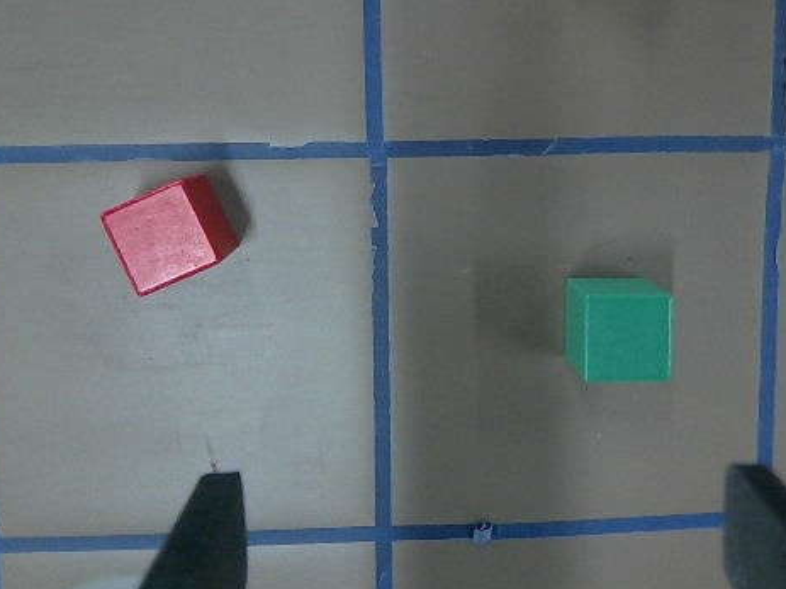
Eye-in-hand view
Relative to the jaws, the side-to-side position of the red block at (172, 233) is 0.142 m left.
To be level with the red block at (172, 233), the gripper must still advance 0.259 m.
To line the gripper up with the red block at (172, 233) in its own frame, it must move 0.014 m up.
